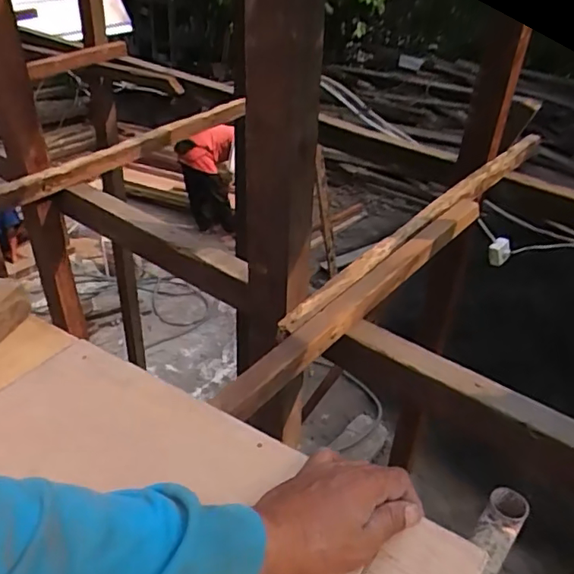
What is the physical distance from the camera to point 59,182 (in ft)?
3.86

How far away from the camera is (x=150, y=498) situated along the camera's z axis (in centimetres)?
33.7

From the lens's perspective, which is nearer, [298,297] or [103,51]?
[298,297]

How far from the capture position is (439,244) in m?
1.02

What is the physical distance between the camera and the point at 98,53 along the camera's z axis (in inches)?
70.16

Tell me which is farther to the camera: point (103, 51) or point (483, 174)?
point (103, 51)

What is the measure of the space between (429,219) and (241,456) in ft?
2.24

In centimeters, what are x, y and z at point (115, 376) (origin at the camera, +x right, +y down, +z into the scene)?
(-17.6, 9.2, 57.3)

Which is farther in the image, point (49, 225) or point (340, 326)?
point (49, 225)

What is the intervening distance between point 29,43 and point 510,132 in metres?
1.72

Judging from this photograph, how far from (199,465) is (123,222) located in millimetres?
700

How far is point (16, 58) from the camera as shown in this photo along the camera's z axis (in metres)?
1.07

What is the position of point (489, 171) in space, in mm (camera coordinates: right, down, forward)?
(442, -251, 1224)

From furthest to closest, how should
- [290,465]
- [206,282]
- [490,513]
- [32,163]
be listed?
[32,163], [206,282], [490,513], [290,465]

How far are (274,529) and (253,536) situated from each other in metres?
0.02

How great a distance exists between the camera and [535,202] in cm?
143.4

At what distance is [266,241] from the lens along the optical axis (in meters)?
0.80

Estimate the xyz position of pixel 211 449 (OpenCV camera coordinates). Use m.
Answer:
(-0.068, 0.147, 0.507)

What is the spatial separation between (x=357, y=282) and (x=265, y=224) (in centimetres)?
19.3

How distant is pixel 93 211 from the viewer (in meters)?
1.14

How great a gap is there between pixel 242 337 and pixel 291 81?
44.8 cm

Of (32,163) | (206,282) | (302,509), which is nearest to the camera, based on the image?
(302,509)

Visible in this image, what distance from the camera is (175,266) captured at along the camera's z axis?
100.6cm
